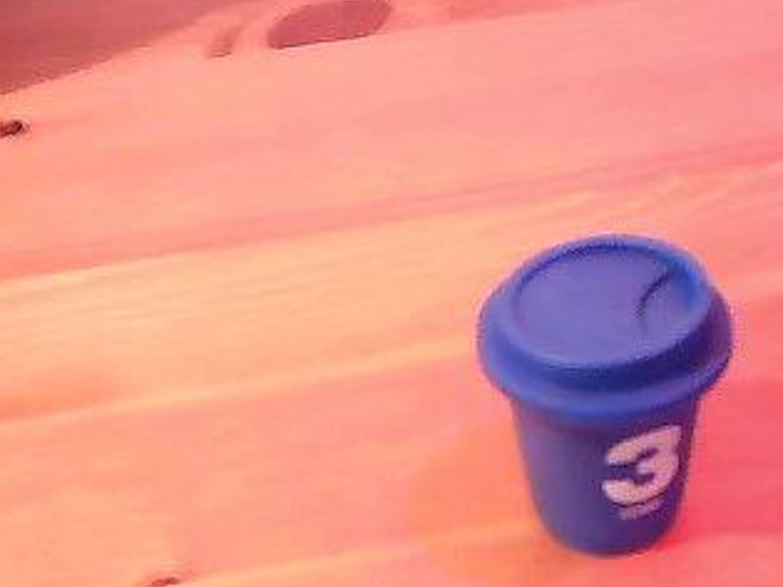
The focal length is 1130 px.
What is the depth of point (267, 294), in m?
0.23
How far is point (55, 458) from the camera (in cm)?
19.9
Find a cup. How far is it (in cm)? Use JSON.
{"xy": [610, 334], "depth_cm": 15.0}
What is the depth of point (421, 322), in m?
0.22
